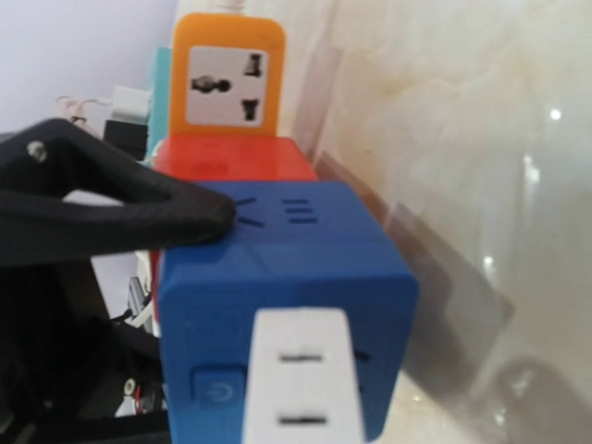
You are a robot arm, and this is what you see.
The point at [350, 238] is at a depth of 116 mm.
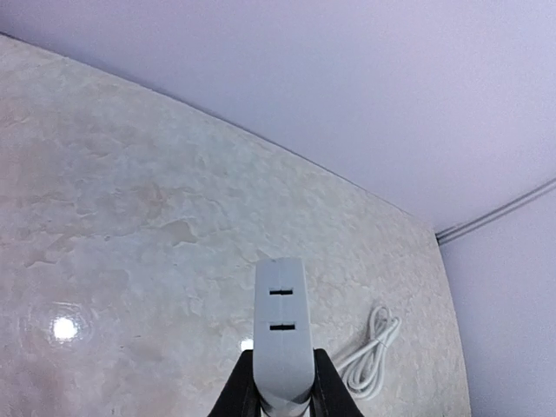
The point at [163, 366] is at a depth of 237 mm.
